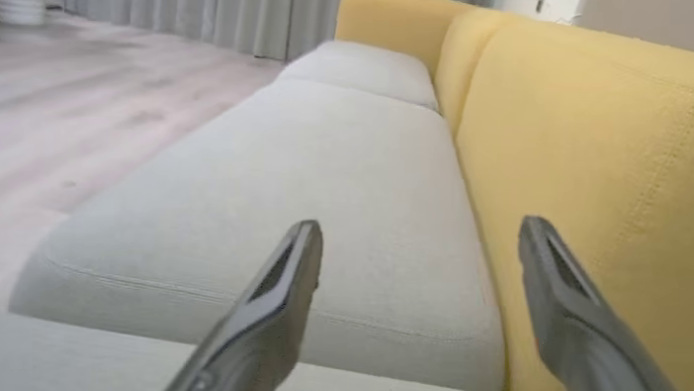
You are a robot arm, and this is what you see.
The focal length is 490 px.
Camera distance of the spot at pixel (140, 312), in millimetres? ~555 mm.
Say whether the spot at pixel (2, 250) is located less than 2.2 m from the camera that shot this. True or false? True.
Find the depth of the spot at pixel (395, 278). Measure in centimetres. ~59.7 cm.
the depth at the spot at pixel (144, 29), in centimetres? ~355.8 cm.
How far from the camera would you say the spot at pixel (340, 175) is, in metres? ~0.816 m.
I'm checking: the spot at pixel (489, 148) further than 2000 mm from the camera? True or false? False.
